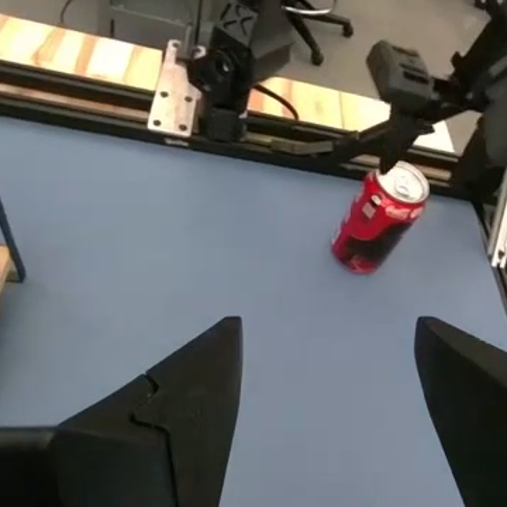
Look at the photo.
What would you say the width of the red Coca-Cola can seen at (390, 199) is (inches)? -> 2.3 inches
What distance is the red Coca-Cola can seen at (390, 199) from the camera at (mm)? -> 433 millimeters
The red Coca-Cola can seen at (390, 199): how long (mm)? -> 129 millimeters
